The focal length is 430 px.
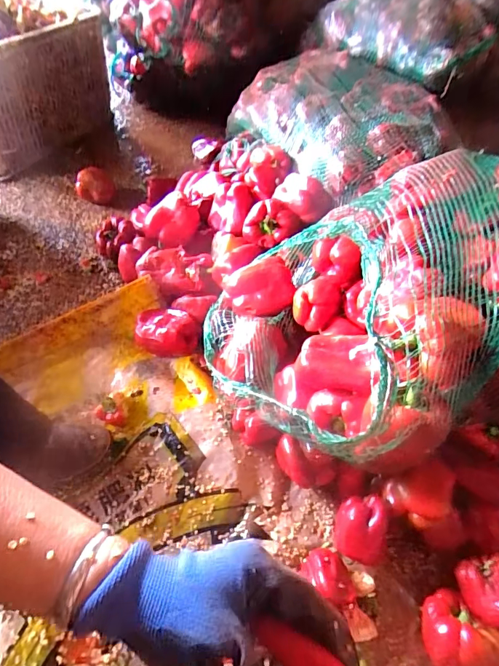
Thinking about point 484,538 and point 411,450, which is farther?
point 484,538

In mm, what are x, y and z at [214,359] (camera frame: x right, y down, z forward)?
(-56, 42, 680)

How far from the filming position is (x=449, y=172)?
0.559 metres

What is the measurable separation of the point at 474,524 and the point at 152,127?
134.7cm

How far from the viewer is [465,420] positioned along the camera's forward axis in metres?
0.510

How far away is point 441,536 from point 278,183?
0.659 metres

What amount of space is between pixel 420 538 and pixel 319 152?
2.348 ft

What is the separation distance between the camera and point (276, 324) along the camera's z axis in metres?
0.687

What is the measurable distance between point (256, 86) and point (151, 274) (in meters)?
0.576

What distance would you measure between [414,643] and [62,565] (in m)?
0.501

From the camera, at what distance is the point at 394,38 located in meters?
1.025

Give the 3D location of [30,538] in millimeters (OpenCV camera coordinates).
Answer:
(-128, 119, 249)

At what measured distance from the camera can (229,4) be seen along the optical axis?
103.8 cm

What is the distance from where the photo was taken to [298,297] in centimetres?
65.1

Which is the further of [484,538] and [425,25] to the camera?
[425,25]

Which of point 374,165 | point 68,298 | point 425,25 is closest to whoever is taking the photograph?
point 374,165

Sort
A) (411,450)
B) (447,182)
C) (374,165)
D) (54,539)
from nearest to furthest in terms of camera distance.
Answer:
(54,539), (411,450), (447,182), (374,165)

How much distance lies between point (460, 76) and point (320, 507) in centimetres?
105.7

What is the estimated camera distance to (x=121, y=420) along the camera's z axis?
2.252 ft

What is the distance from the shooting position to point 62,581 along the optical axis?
24.5 centimetres

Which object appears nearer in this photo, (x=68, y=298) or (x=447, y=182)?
(x=447, y=182)

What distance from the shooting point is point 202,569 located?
255 mm

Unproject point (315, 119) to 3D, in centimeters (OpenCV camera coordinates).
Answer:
(13.7, -44.4, 89.8)
